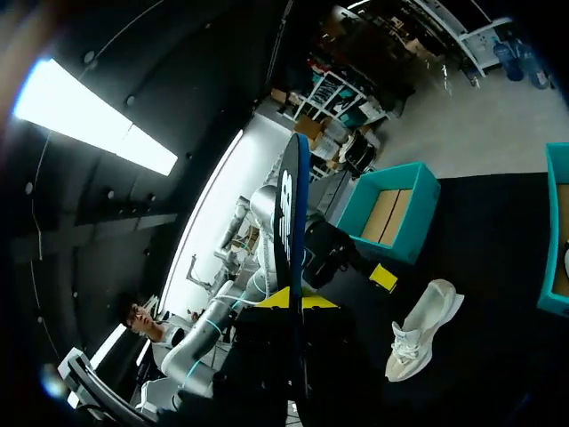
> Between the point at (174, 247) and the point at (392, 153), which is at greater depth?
The point at (174, 247).
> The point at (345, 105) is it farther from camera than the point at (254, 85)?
No.
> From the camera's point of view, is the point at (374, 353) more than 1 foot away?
Yes.
